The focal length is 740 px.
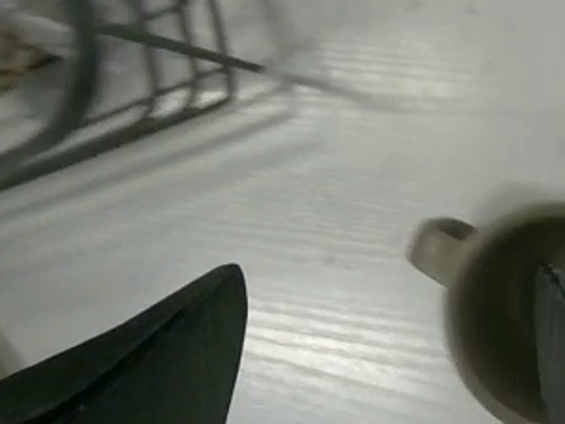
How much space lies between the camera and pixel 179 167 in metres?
0.314

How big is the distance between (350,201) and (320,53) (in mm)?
57

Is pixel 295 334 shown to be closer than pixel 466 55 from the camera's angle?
No

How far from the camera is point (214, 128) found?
1.001 ft

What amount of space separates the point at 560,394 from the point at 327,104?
0.603 ft

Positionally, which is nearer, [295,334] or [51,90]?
[295,334]

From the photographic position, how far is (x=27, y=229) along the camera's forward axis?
354mm

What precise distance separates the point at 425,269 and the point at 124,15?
0.126m

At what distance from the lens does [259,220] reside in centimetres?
29.8

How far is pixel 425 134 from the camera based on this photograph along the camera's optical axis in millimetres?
264

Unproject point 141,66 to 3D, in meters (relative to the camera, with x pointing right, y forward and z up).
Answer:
(-0.057, 0.318, 0.060)

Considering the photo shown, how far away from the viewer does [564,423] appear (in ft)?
0.369

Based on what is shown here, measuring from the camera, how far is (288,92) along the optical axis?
0.289 meters

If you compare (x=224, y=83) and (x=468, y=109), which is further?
(x=224, y=83)

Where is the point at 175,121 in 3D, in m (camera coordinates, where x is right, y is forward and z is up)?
(-0.042, 0.313, 0.037)

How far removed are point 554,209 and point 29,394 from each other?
14.7cm

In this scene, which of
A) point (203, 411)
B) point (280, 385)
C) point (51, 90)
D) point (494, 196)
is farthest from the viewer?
point (51, 90)

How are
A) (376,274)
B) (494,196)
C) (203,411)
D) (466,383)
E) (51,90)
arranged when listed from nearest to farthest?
1. (203,411)
2. (466,383)
3. (494,196)
4. (376,274)
5. (51,90)

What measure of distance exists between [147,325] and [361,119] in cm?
17.6

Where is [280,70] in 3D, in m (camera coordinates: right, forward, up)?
(0.000, 0.290, 0.055)

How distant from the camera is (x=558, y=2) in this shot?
239 millimetres

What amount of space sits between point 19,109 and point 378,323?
187 millimetres

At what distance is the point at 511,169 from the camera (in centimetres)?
25.0
